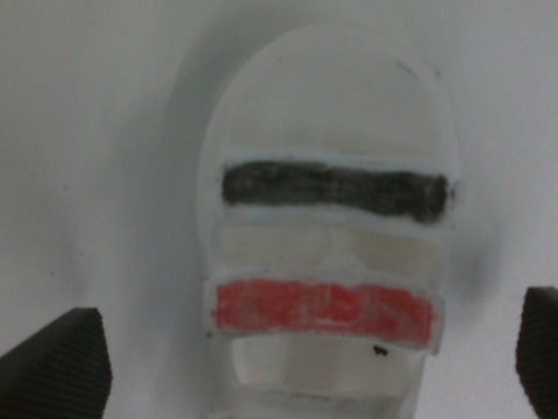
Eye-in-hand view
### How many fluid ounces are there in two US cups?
There are 16 US fluid ounces in two US cups.

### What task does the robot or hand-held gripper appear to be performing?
Approaching an object to grasp it

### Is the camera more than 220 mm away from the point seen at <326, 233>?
Nope.

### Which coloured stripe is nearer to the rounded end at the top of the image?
The black stripe

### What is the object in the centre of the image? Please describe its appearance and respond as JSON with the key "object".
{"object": "pale, rounded, elongated item with one black stripe and one red stripe"}

